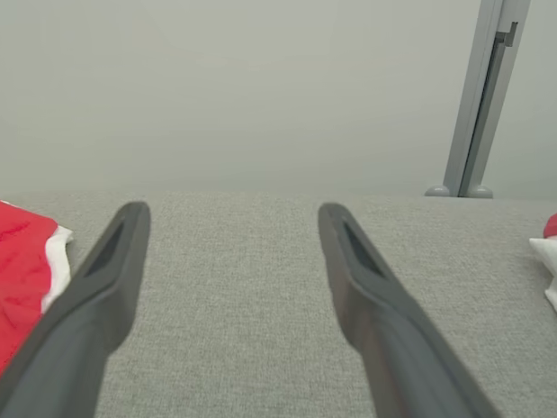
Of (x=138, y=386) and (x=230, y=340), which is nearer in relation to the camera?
(x=138, y=386)

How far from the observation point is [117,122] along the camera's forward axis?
0.728 m

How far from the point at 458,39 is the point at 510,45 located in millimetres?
79

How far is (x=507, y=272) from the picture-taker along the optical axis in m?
0.337

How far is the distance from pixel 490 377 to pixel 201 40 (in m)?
0.586

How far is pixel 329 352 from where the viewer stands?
0.871 ft

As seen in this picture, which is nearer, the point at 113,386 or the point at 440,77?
the point at 113,386

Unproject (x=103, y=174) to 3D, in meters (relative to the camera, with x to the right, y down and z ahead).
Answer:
(-0.320, -0.062, 0.778)

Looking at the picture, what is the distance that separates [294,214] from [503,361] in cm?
21.2

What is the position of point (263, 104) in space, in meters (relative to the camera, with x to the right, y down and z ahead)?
(-0.025, -0.168, 0.706)

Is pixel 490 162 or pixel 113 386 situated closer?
pixel 113 386

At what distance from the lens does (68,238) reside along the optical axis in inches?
14.01

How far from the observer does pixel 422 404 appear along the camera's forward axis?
0.065 meters

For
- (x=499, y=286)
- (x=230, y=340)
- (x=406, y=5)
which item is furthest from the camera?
(x=406, y=5)

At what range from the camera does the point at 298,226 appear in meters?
0.397

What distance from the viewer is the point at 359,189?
770 mm

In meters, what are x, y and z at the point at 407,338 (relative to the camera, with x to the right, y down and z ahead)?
(0.021, 0.021, 0.073)

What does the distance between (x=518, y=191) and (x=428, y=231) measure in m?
0.470

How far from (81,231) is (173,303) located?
14.6cm

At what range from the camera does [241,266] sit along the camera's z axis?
0.338 meters

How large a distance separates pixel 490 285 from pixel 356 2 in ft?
1.528

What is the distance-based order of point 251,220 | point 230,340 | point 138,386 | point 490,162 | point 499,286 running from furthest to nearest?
point 490,162 → point 251,220 → point 499,286 → point 230,340 → point 138,386

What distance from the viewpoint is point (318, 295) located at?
0.308 meters
